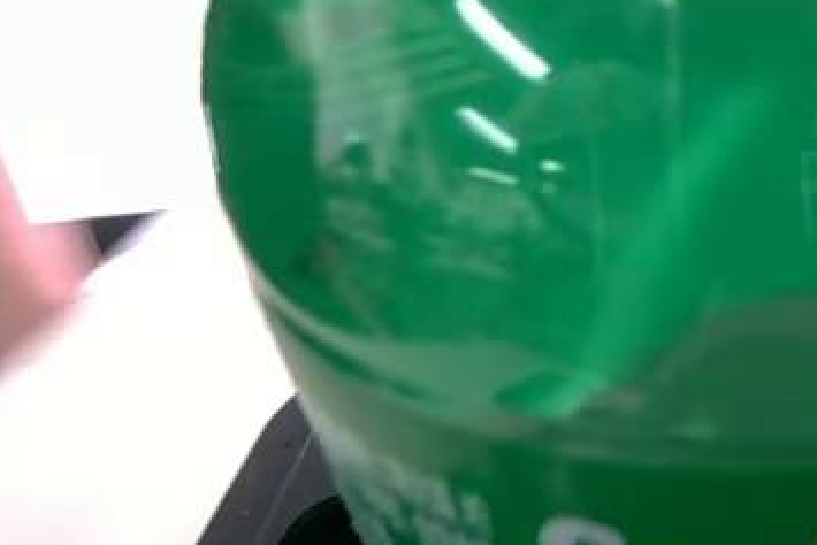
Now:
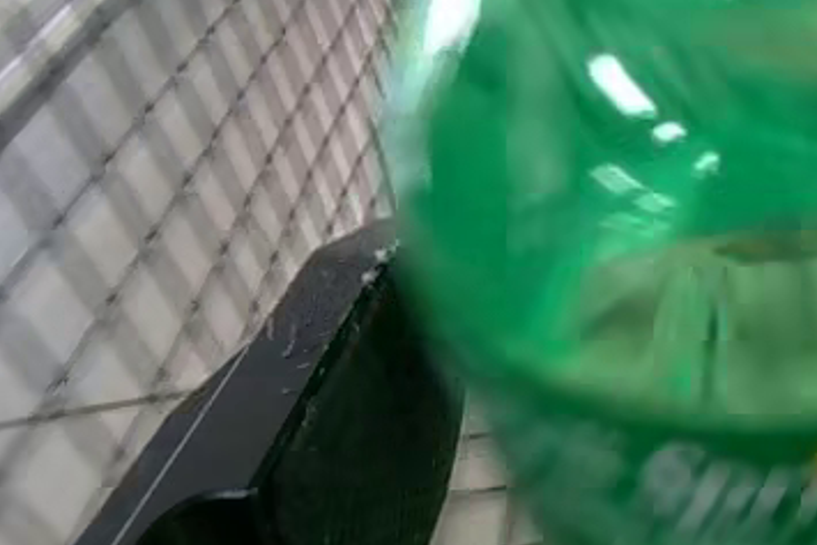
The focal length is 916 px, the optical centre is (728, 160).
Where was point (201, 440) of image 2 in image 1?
on the gripper
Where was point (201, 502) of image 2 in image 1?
on the gripper
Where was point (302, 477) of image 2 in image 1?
on the gripper
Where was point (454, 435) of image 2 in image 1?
on the gripper
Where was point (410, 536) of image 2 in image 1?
on the gripper
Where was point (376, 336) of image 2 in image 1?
on the gripper
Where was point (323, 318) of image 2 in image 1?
on the gripper
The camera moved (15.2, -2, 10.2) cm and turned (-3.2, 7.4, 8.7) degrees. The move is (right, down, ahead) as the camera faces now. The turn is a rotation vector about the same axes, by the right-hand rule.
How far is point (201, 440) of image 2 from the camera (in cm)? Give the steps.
Match in image 1: it moves with the camera, so can't triangulate
Depth ≈ 6.0 cm
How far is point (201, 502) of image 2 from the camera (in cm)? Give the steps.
Match in image 1: it moves with the camera, so can't triangulate
Depth ≈ 5.6 cm
